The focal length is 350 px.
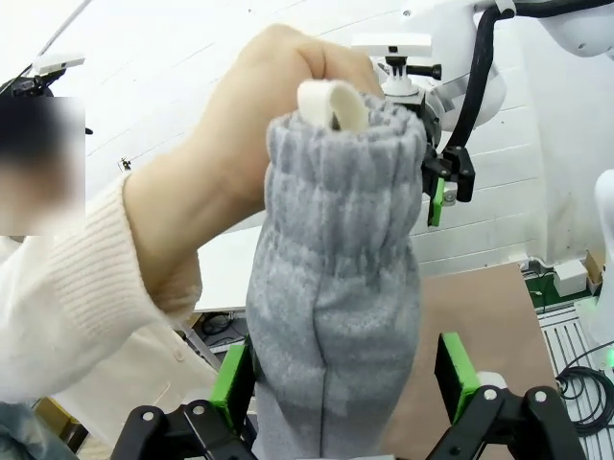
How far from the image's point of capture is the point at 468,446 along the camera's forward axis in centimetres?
7.2

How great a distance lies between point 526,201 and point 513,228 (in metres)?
0.176

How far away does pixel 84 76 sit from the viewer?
1821mm

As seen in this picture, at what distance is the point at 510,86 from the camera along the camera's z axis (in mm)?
1337

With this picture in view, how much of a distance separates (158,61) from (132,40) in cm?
24.3

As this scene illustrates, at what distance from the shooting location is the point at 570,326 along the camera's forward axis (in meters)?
0.693

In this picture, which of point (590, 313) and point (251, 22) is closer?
point (590, 313)

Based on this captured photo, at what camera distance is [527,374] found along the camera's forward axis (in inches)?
20.33

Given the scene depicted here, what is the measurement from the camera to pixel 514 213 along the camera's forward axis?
64.80 inches

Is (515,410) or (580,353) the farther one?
(580,353)

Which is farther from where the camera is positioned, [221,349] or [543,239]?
[221,349]

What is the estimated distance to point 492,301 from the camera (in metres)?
0.717

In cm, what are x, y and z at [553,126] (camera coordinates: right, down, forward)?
(121.3, -52.9, 133.7)

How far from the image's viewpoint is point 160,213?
0.159 metres

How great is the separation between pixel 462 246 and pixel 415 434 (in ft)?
5.012

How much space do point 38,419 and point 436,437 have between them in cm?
197.3

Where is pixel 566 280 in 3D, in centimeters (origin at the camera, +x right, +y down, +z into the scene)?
(124.4, 21.7, 131.5)
